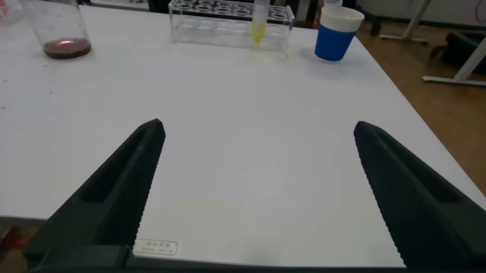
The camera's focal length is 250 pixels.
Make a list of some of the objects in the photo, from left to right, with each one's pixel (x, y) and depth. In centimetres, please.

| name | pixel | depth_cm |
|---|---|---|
| clear glass beaker | [58, 26] | 38.5 |
| plastic centrifuge tube | [261, 22] | 48.6 |
| blue and white cup | [338, 26] | 44.1 |

